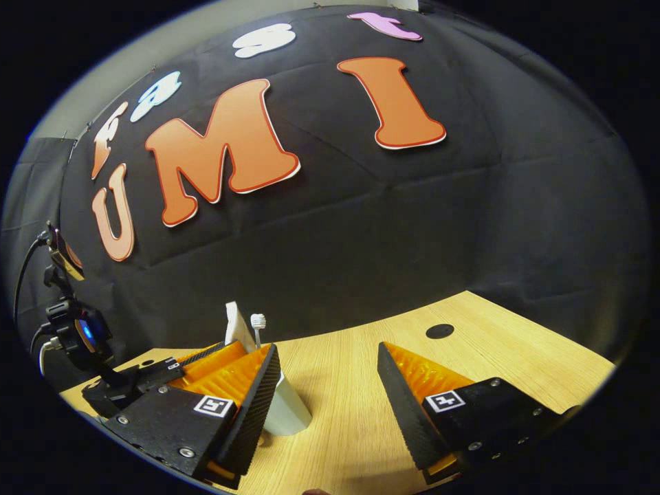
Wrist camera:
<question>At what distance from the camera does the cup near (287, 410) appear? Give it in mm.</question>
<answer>Approximately 193mm.</answer>
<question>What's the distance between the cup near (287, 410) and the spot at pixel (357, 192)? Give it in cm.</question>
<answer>approx 43.7cm</answer>
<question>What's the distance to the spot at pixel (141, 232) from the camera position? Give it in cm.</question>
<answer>I'd say 47.1cm.</answer>
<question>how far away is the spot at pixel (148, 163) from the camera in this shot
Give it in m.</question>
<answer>Somewhere near 0.410m.</answer>
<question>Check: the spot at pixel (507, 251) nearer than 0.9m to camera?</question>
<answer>yes</answer>
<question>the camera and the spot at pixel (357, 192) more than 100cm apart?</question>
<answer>no</answer>
